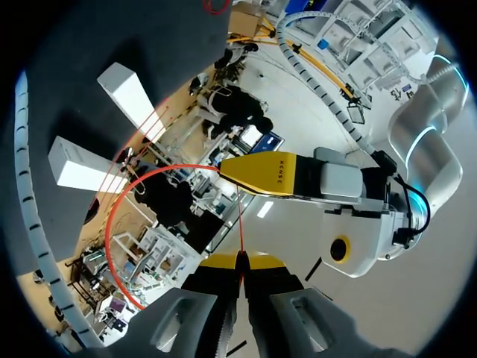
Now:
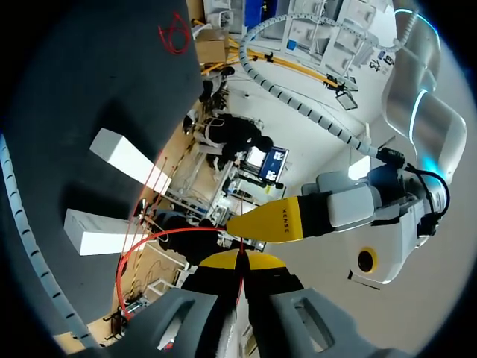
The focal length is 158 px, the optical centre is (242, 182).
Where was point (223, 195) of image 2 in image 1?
[208, 163]
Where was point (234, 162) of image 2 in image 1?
[228, 135]
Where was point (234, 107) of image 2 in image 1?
[245, 83]
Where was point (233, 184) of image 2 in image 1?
[221, 155]
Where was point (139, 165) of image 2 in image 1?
[139, 107]
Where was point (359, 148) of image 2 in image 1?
[359, 140]
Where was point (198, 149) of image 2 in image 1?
[197, 112]
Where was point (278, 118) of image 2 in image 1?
[284, 107]
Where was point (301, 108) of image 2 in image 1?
[318, 89]
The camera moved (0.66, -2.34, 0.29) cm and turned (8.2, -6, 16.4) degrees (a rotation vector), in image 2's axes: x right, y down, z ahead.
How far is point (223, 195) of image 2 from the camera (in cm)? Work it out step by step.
Same point in image 1: (208, 163)
Lens distortion: small
Without the rotation = (208, 163) rotated by (-8.2, 6, -16.4) degrees = (224, 193)
Parallax in y = 193 - 195 = -2 px, too small to triangulate
Depth by eye ≈ 216.8 cm
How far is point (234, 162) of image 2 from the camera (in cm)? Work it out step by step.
Same point in image 1: (228, 135)
Lens distortion: small
Without the rotation = (228, 135) rotated by (-8.2, 6, -16.4) degrees = (235, 162)
Parallax in x = 235 - 234 = 1 px, too small to triangulate
Depth by eye ≈ 213.6 cm
